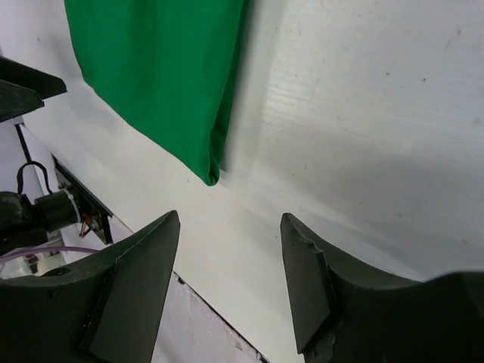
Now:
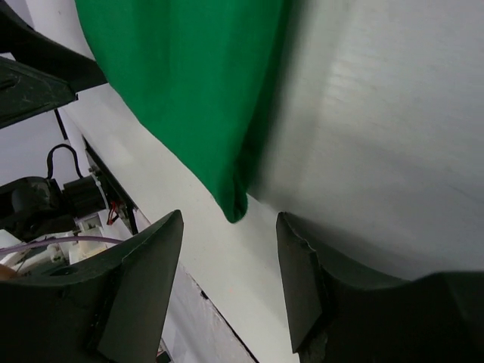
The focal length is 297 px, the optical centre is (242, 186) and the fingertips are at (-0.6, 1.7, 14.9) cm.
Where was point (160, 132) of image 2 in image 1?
[146, 128]
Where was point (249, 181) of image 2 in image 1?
[219, 157]
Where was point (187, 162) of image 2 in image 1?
[171, 148]
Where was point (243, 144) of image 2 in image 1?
[215, 122]
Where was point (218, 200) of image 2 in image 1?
[198, 170]
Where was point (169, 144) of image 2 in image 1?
[153, 136]
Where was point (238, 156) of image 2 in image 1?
[212, 131]
